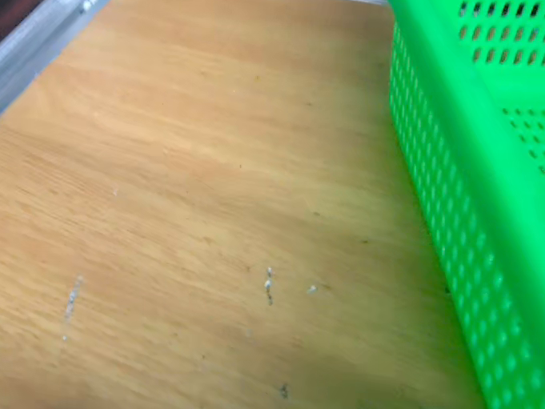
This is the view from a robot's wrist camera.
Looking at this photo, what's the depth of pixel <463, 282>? 22.5 centimeters
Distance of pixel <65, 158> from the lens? 26.8 centimeters
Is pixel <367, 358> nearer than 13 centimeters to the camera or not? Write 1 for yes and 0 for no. 0
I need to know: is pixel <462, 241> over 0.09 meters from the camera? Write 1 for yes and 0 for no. 1
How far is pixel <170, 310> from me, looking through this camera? 22.1 centimeters
